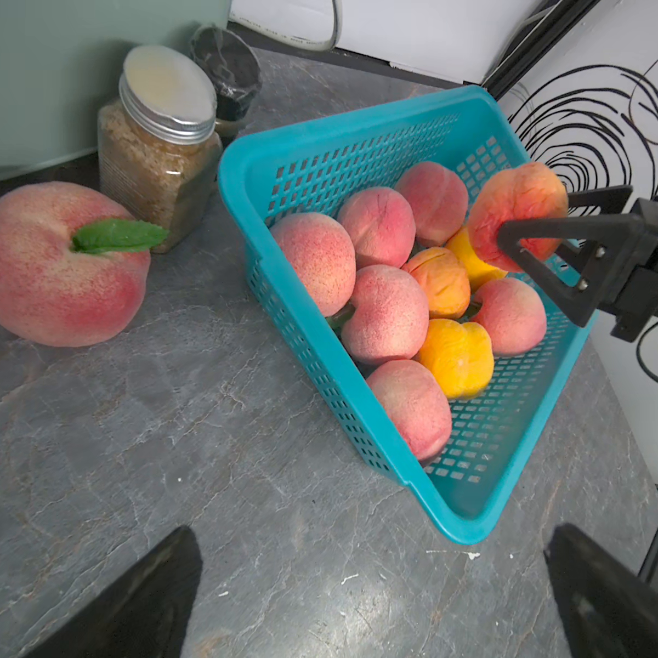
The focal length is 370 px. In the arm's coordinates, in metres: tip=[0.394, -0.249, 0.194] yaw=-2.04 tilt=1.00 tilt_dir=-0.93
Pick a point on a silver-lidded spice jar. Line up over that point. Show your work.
Silver-lidded spice jar: pixel (158, 140)
Where the gripper would land: (209, 514)
Gap right in the image ≈ -0.072 m
Gap up in the image ≈ 0.166 m
Image right, in the arm's axes = (cos(yaw), sin(yaw)) = (cos(-2.04), sin(-2.04)) = (-0.452, -0.892)
Image up, in the arm's axes = (-sin(yaw), cos(yaw)) = (0.892, -0.452)
Move = gap right · image right + gap up · image up = -0.072 · (-0.452, -0.892) + 0.166 · (0.892, -0.452) = (0.181, -0.011) m
Target = tip + move = (0.394, -0.249) + (0.181, -0.011) = (0.575, -0.260) m
Distance to move = √(0.181² + (-0.011)²) = 0.181 m
Lined up already (within 0.02 m)? 0.181 ≥ 0.02, so no
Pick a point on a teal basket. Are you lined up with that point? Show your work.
Teal basket: pixel (297, 168)
Where the gripper would land: (209, 514)
Gap right in the image ≈ 0.005 m
Gap up in the image ≈ 0.200 m
Image right, in the arm's axes = (cos(yaw), sin(yaw)) = (cos(-2.04), sin(-2.04)) = (-0.452, -0.892)
Image up, in the arm's axes = (-sin(yaw), cos(yaw)) = (0.892, -0.452)
Move = gap right · image right + gap up · image up = 0.005 · (-0.452, -0.892) + 0.200 · (0.892, -0.452) = (0.176, -0.095) m
Target = tip + move = (0.394, -0.249) + (0.176, -0.095) = (0.570, -0.344) m
Distance to move = √(0.176² + (-0.095)²) = 0.200 m
Lined up (within 0.02 m)? 0.200 ≥ 0.02, so no
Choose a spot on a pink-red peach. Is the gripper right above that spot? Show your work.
Pink-red peach: pixel (63, 298)
Where the gripper would land: (209, 514)
Gap right in the image ≈ -0.093 m
Gap up in the image ≈ 0.091 m
Image right, in the arm's axes = (cos(yaw), sin(yaw)) = (cos(-2.04), sin(-2.04)) = (-0.452, -0.892)
Image up, in the arm's axes = (-sin(yaw), cos(yaw)) = (0.892, -0.452)
Move = gap right · image right + gap up · image up = -0.093 · (-0.452, -0.892) + 0.091 · (0.892, -0.452) = (0.123, 0.042) m
Target = tip + move = (0.394, -0.249) + (0.123, 0.042) = (0.517, -0.207) m
Distance to move = √(0.123² + 0.042²) = 0.130 m
Lined up (within 0.02 m)? 0.130 ≥ 0.02, so no
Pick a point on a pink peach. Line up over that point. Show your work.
Pink peach: pixel (513, 318)
Where the gripper would land: (209, 514)
Gap right in the image ≈ 0.221 m
Gap up in the image ≈ 0.149 m
Image right, in the arm's axes = (cos(yaw), sin(yaw)) = (cos(-2.04), sin(-2.04)) = (-0.452, -0.892)
Image up, in the arm's axes = (-sin(yaw), cos(yaw)) = (0.892, -0.452)
Move = gap right · image right + gap up · image up = 0.221 · (-0.452, -0.892) + 0.149 · (0.892, -0.452) = (0.033, -0.264) m
Target = tip + move = (0.394, -0.249) + (0.033, -0.264) = (0.427, -0.513) m
Distance to move = √(0.033² + (-0.264)²) = 0.266 m
Lined up already (within 0.02 m)? 0.266 ≥ 0.02, so no
